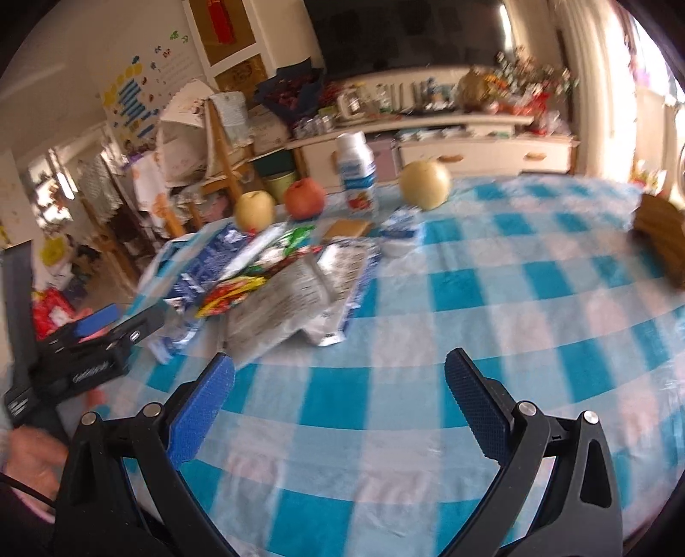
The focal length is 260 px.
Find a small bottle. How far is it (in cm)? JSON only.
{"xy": [355, 163], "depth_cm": 35.5}
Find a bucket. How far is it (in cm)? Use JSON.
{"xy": [277, 184], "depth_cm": 159.8}
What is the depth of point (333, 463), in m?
0.155
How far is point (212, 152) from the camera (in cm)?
123.0
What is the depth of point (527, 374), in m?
0.159
